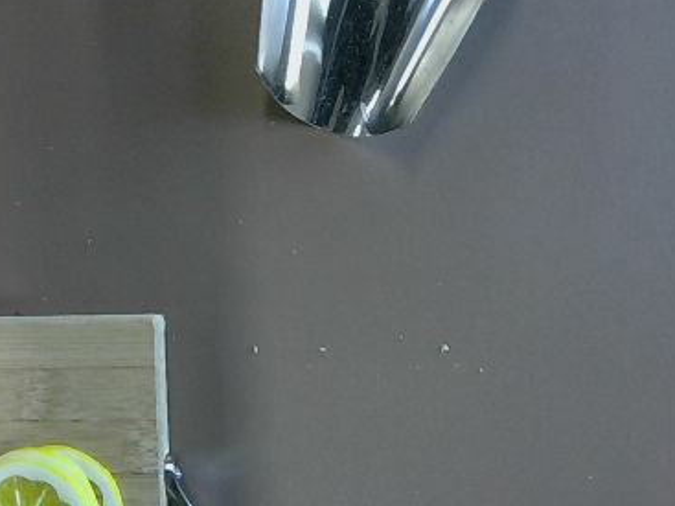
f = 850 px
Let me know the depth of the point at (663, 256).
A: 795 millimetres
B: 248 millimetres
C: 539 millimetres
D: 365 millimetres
D
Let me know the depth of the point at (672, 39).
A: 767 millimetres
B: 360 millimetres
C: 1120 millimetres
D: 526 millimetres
B
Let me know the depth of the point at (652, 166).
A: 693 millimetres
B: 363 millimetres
B
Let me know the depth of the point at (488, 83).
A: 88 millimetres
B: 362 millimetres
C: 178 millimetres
B
